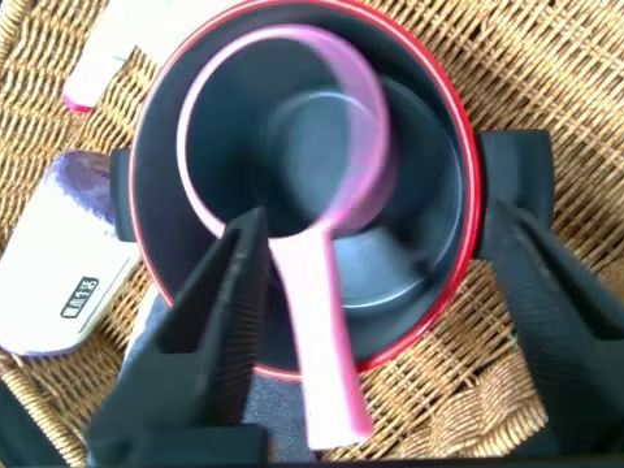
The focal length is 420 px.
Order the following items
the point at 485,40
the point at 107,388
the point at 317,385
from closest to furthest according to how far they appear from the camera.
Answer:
the point at 317,385 → the point at 485,40 → the point at 107,388

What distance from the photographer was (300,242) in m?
0.150

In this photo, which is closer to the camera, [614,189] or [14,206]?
[614,189]

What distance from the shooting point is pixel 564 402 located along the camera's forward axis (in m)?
0.078

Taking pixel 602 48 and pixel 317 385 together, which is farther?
pixel 602 48

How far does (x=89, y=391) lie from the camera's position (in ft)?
0.892

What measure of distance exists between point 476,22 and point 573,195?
8.9 cm

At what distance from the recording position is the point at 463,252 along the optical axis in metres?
0.133

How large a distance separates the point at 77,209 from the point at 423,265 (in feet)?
0.567

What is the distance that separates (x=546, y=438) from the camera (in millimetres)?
187

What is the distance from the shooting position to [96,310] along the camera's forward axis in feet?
0.864

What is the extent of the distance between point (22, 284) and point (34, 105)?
0.105 m

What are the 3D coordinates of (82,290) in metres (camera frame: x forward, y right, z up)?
(0.249, -0.130, -0.032)

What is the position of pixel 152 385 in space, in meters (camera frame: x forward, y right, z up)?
(0.075, -0.027, -0.026)

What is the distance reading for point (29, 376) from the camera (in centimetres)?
25.9

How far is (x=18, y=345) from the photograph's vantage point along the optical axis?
0.254 m

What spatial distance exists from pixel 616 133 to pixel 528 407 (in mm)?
118
